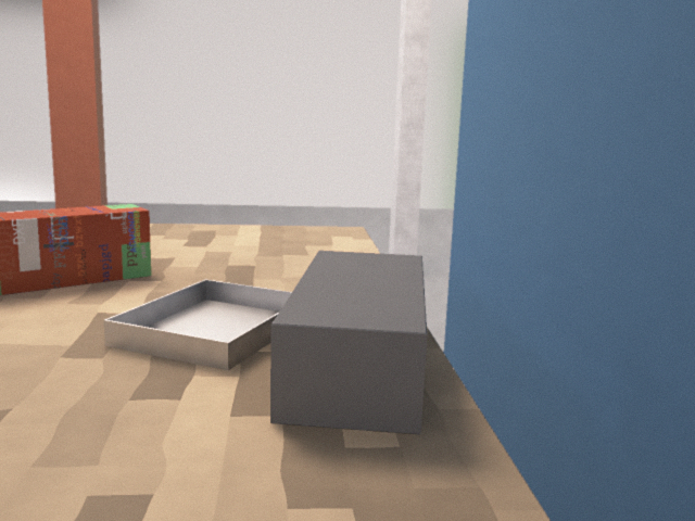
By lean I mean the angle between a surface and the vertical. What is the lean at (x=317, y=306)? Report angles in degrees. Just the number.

90

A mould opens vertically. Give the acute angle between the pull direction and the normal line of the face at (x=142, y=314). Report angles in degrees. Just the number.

90

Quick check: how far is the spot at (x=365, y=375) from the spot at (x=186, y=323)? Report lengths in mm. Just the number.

243

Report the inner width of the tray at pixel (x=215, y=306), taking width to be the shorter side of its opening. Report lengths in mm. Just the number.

111

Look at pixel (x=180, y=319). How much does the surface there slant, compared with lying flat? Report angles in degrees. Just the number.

0

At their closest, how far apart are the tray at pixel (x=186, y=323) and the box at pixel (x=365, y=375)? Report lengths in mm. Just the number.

8

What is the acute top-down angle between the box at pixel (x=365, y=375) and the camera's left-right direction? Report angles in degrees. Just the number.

85

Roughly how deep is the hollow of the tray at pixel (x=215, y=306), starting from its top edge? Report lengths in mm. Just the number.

20

